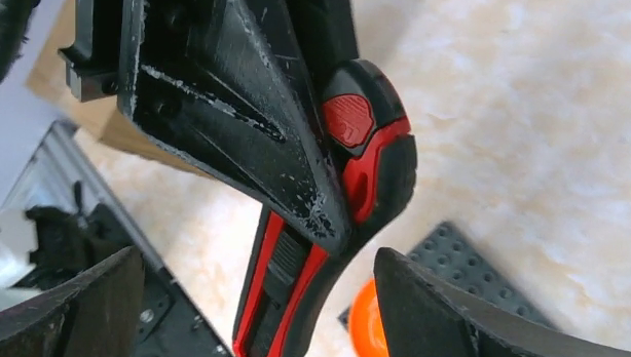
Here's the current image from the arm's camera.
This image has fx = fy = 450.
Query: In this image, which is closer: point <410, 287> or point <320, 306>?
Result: point <410, 287>
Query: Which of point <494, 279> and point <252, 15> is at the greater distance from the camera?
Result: point <494, 279>
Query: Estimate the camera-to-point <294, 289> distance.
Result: 155 mm
